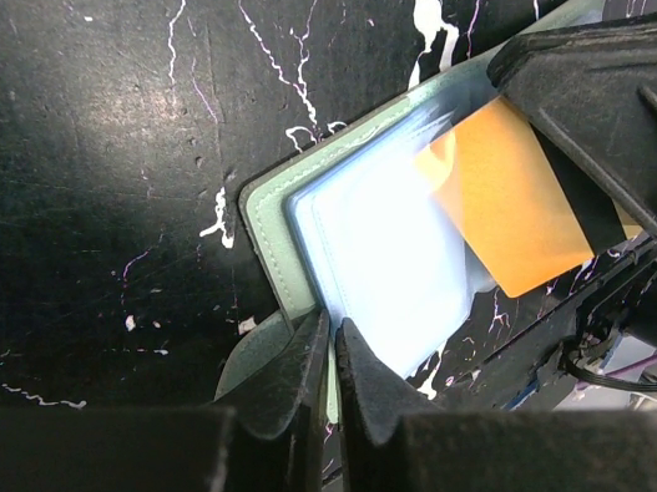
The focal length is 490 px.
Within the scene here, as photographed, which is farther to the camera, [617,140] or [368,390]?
[617,140]

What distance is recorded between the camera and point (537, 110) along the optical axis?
0.131m

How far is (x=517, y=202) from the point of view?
0.161m

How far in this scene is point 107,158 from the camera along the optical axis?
9.5 centimetres

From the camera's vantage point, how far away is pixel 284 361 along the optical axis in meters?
0.103

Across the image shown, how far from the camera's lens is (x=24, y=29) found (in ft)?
0.260

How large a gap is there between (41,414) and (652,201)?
167 mm

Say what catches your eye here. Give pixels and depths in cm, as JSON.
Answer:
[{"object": "gold-orange card", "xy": [508, 199], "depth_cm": 16.0}, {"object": "card holder", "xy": [273, 228], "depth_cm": 12.4}]

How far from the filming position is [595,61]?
12.3 cm

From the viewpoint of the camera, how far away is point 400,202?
14.6 centimetres

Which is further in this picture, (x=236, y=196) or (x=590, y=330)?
(x=590, y=330)

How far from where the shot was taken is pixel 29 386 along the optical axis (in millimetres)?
103

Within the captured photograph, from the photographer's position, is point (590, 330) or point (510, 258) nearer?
point (510, 258)

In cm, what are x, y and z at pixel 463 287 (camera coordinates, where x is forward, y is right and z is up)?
(18.8, 5.2, -1.6)

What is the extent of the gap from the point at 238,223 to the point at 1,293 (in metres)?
0.051

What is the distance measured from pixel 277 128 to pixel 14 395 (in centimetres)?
8.2

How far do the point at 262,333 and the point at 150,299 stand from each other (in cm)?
3.8

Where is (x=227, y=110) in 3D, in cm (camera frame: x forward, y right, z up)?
(10.7, -2.2, 2.9)
